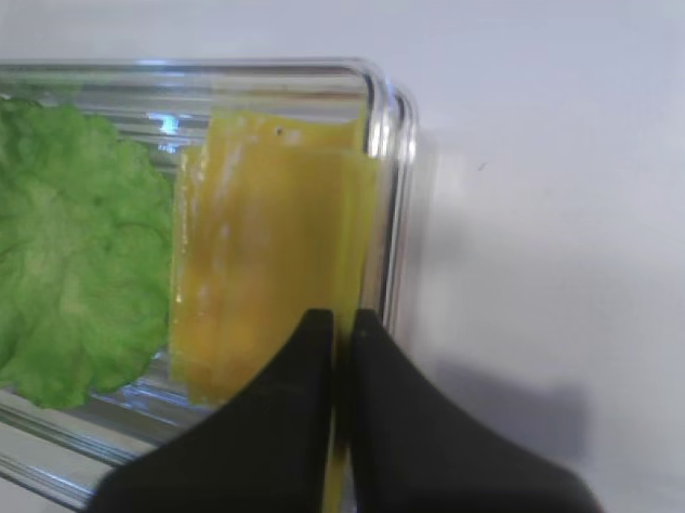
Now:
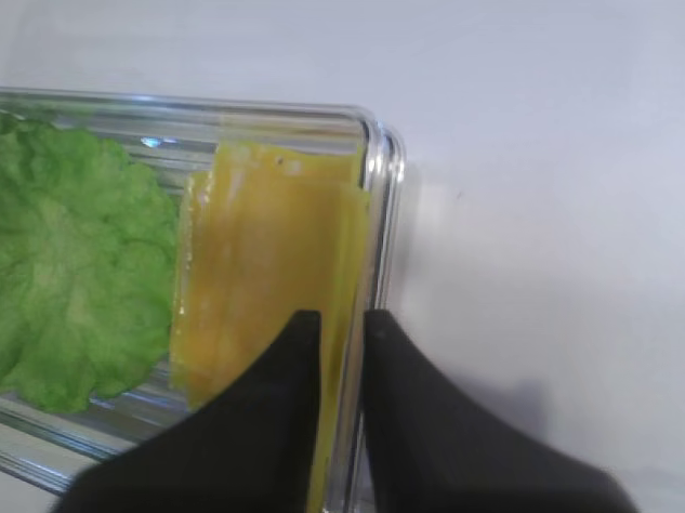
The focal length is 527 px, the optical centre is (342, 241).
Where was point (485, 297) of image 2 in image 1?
[510, 277]
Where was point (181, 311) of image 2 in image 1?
[178, 298]
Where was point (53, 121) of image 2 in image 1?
[40, 99]
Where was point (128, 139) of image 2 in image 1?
[119, 114]
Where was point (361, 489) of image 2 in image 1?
hidden
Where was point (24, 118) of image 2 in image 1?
[9, 97]
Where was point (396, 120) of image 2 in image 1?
[408, 84]
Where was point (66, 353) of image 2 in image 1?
[62, 345]
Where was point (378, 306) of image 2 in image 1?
[389, 293]
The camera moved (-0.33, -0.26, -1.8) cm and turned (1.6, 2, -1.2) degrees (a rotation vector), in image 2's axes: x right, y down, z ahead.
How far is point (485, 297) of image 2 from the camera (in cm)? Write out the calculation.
Same point in image 1: (510, 277)
Lens distortion: small
Corrected for the turn = (510, 277) rotated by (-1.6, -2, 1.2) degrees = (489, 295)
Parallax in x = 489 - 485 = 4 px, too small to triangulate
Depth by eye ≈ 19.6 cm
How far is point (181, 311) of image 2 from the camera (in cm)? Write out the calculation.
Same point in image 1: (178, 298)
Lens distortion: small
Corrected for the turn = (178, 298) rotated by (-1.6, -2, 1.2) degrees = (156, 310)
Parallax in x = 156 - 181 = -25 px
Pixels from centre = 156 - 342 = -186 px
Depth = (focal length * move right - pixels from centre * move ahead) / parallax = (527 * (-0.33) - (-186) * (-1.8)) / (-25) = (-173.91 - 334.8) / (-25) = -508.71 / (-25) = 20.3 cm
